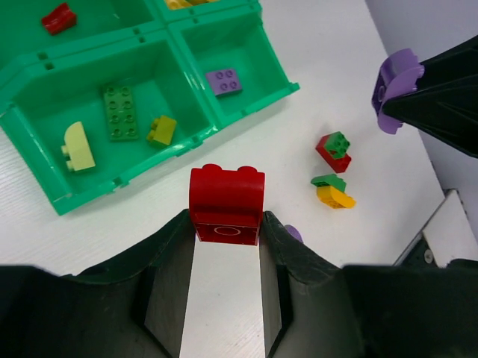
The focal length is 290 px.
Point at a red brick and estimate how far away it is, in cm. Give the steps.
Location: (225, 195)
Opposite edges: (189, 201), (262, 206)
Size in the image = sqrt((262 - 189)**2 + (206 - 201)**2) = 73 px
Physical size ~ 3.1 cm
Depth = focal length * physical size / size in the image = 290 * 3.1 / 73 = 12.3 cm
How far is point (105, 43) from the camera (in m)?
0.27
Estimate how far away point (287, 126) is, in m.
0.47
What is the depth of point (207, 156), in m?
0.40
